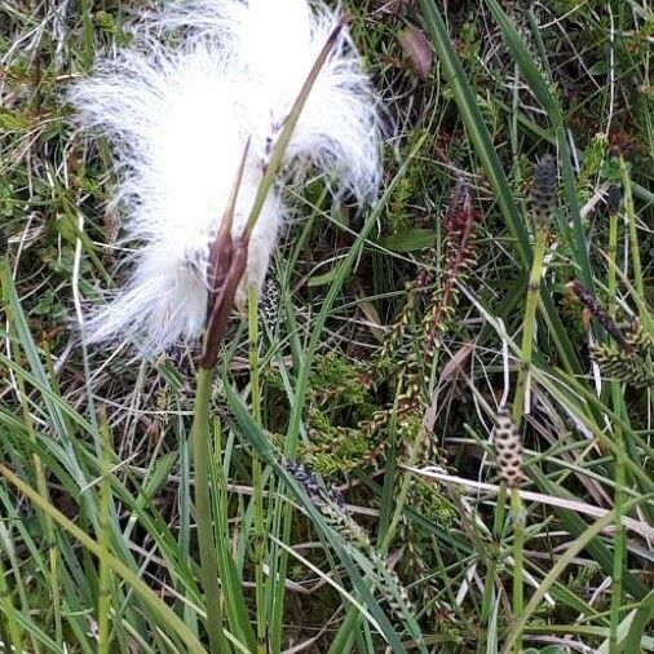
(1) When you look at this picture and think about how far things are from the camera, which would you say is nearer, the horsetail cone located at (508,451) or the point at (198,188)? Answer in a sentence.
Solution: Out of the horsetail cone located at (508,451) and the point at (198,188), closest to the camera is the horsetail cone located at (508,451).
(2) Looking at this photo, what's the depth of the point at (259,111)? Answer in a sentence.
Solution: From the viewpoint of this photo, the point at (259,111) is 433 millimeters away.
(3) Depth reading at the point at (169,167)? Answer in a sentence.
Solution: The point at (169,167) has a depth from the camera of 448 millimeters.
